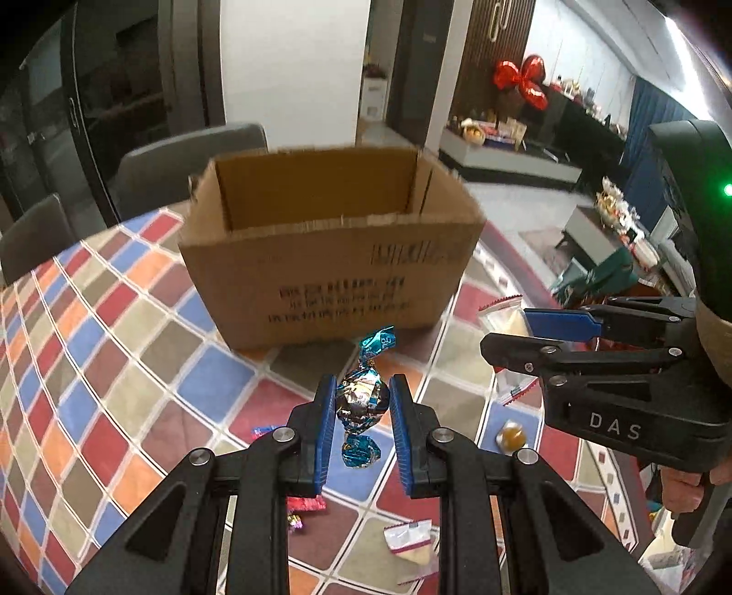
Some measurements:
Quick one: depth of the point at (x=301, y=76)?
Roughly 32.9 inches.
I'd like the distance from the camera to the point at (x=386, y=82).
Close to 96.3 inches.
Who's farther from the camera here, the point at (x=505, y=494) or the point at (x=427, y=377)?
The farther one is the point at (x=427, y=377).
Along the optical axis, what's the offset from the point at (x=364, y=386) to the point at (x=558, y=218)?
Close to 75.3 inches.
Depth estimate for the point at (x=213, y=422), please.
Around 9.0 inches.
